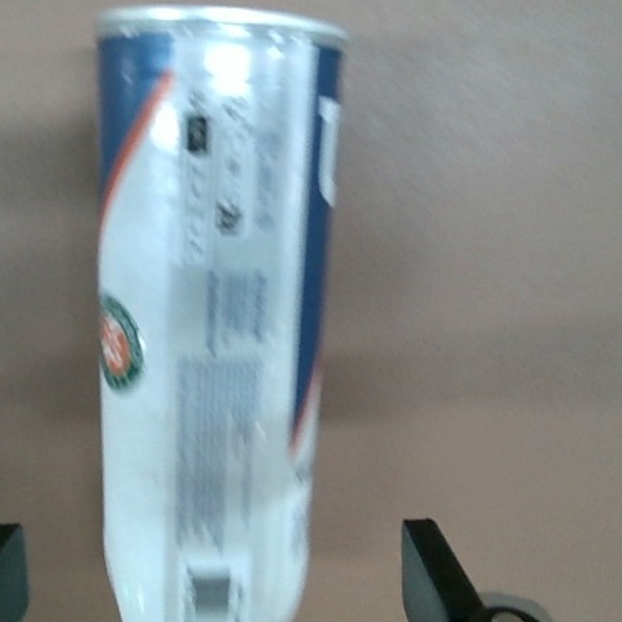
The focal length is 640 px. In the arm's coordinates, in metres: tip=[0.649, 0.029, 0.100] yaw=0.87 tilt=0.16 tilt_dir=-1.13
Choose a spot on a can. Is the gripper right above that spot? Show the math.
Can: pixel (217, 96)
Where the gripper would land: (224, 483)
Gap right in the image ~ 0.002 m
Gap up in the image ~ 0.108 m
Image right, in the arm's axes = (cos(yaw), sin(yaw)) = (cos(0.87), sin(0.87)) = (0.645, 0.764)
Image up, in the arm's axes = (-sin(yaw), cos(yaw)) = (-0.764, 0.645)
Move = gap right * image right + gap up * image up = 0.002 * (0.645, 0.764) + 0.108 * (-0.764, 0.645) = (-0.081, 0.071) m
Target = tip + move = (0.649, 0.029) + (-0.081, 0.071) = (0.568, 0.100) m
Length of the move = sqrt((-0.081)**2 + 0.071**2) = 0.108 m
Lined up (within 0.02 m)? 0.108 >= 0.02, so no
